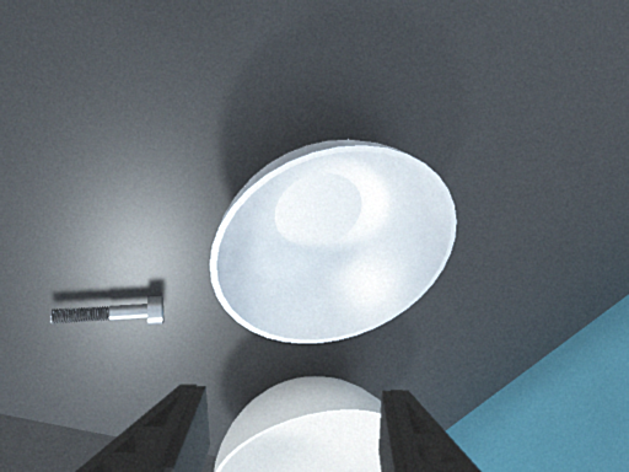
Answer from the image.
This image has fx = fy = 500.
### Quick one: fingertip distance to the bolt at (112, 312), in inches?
10.2 in

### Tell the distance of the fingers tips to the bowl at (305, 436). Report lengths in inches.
16.4 in

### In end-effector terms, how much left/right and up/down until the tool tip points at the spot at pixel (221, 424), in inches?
Left 3.5 in / down 9.4 in

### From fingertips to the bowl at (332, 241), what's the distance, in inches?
9.7 in

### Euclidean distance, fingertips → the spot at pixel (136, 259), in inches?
9.7 in

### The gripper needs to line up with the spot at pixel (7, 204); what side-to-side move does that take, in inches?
Left 6.7 in

